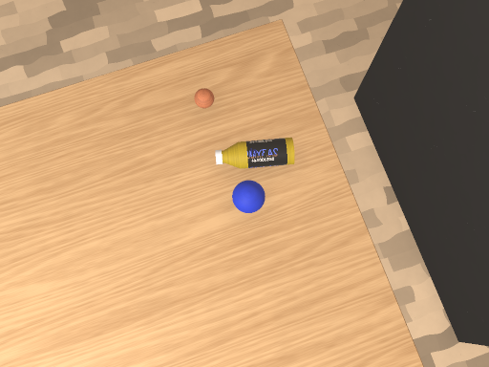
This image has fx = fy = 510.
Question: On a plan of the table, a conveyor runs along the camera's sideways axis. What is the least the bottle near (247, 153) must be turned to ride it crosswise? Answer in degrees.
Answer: 86

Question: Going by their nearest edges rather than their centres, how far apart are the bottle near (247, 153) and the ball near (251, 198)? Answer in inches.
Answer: 1.1

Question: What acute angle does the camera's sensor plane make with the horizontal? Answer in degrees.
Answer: 14

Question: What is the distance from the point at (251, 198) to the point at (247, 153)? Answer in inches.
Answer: 3.8

